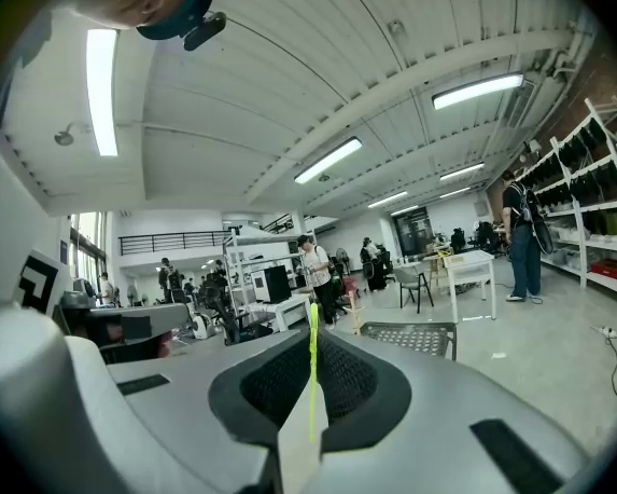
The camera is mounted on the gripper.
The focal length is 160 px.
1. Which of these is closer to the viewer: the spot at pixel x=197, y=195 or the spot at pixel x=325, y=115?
spot at pixel x=325, y=115
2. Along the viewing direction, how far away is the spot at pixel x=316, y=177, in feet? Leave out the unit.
10.6
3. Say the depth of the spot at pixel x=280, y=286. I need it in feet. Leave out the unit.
6.9
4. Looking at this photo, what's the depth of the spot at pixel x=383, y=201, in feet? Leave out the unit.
14.3
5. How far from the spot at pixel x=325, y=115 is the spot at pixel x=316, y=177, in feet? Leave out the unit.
5.1
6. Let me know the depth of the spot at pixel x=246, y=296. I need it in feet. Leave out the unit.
7.8
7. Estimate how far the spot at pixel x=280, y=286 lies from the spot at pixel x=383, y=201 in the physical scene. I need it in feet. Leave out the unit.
12.8
